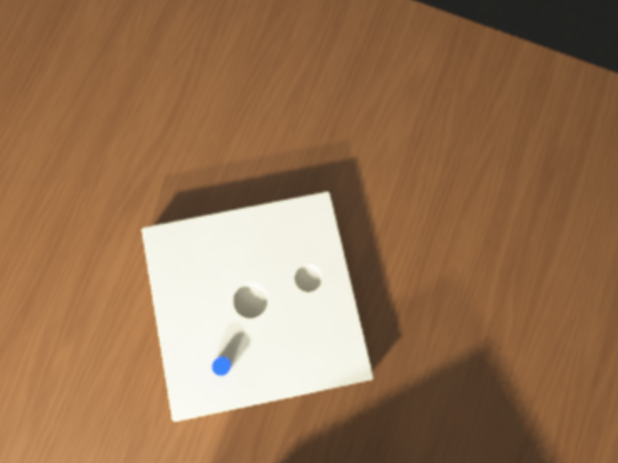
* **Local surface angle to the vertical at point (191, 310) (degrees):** 90
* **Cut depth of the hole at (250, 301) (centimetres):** 0.9
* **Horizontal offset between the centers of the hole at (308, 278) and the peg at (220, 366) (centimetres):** 7.1
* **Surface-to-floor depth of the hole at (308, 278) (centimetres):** 0.7
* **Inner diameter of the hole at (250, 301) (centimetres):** 2.1
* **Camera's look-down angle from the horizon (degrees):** 77
